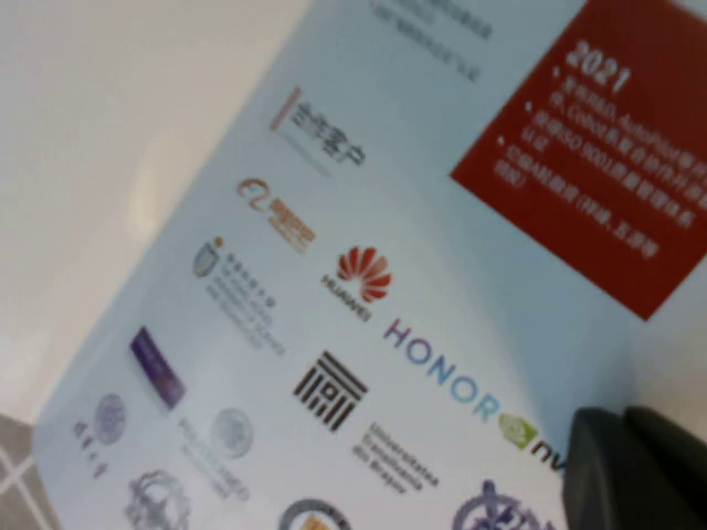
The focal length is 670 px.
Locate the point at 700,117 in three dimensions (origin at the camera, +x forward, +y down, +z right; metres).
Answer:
(0.123, -0.030, 0.064)

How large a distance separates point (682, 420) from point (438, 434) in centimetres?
4.5

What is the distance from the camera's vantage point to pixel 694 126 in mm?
124

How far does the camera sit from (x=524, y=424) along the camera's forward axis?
129 mm

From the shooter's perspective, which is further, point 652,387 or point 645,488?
point 652,387

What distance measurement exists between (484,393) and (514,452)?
0.012 m

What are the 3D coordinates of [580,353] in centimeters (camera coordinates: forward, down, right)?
(12.8, 1.4, 4.4)

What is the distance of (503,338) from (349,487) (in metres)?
0.045

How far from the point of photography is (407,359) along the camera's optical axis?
0.138m

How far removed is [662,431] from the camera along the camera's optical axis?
105 millimetres

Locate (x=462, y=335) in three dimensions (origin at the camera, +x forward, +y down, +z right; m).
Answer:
(0.135, 0.011, 0.022)

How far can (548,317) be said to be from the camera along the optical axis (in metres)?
0.130

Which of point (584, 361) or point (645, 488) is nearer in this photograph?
point (645, 488)

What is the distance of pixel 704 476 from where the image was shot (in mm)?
92

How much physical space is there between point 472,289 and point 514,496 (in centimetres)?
4.0

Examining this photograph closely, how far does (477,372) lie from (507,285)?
0.018 metres

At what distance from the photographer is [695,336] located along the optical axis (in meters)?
0.123

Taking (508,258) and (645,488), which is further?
(508,258)

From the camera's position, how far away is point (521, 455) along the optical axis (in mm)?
129

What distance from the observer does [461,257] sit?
0.136m
